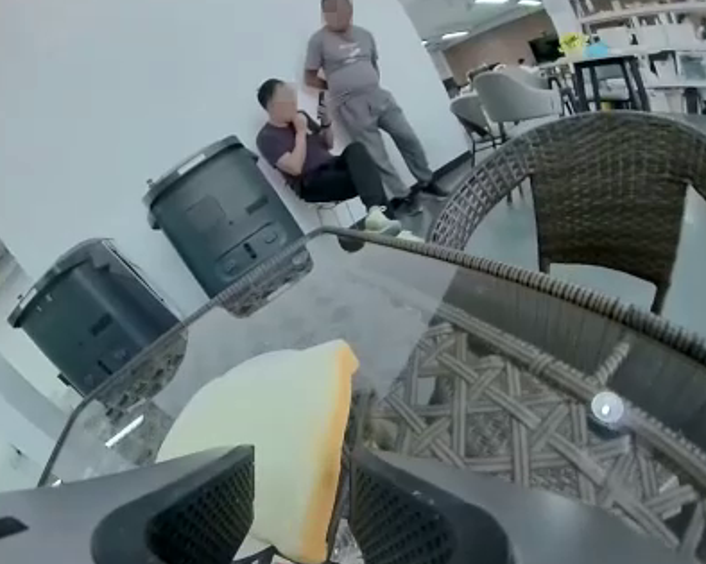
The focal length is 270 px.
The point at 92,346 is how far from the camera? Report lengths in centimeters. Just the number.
81.5
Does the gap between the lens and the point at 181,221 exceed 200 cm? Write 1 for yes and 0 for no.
0
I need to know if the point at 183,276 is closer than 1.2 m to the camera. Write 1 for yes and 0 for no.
0
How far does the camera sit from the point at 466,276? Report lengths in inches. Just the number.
8.4
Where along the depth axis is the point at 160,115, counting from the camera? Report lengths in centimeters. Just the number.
136.5
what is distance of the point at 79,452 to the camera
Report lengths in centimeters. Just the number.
23.1
